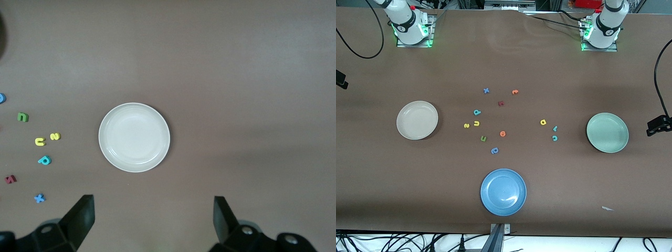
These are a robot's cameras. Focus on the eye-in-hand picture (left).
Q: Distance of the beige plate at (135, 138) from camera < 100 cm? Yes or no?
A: Yes.
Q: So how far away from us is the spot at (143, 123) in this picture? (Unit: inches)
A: Around 22.6 in.
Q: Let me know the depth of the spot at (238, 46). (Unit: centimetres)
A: Around 54.0 cm.
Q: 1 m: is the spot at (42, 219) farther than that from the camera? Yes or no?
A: No.
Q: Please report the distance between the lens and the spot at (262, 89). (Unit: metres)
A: Around 0.559 m.
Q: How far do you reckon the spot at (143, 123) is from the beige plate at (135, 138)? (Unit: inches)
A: Around 2.0 in.
